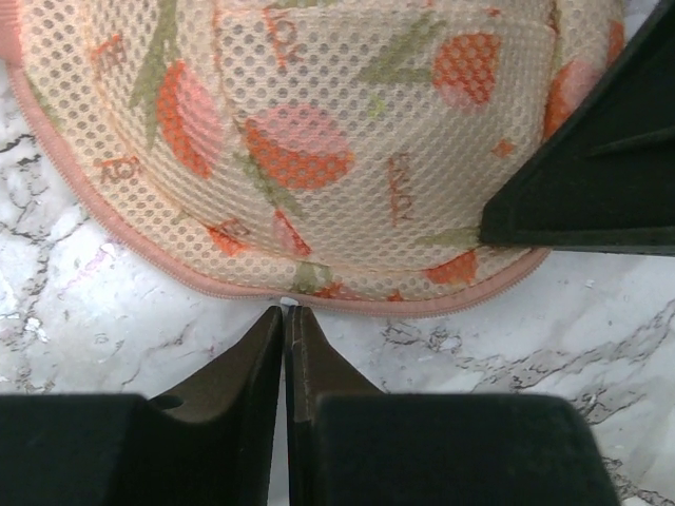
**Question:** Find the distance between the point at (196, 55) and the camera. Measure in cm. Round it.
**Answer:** Around 11 cm.

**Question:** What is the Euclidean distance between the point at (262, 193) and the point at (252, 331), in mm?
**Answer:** Around 39 mm.

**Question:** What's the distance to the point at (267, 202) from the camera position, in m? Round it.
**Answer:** Around 0.13 m.

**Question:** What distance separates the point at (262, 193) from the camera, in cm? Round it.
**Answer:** Around 13 cm.

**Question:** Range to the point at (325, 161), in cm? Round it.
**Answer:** Around 13 cm.

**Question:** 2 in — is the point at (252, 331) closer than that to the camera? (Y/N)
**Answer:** N.

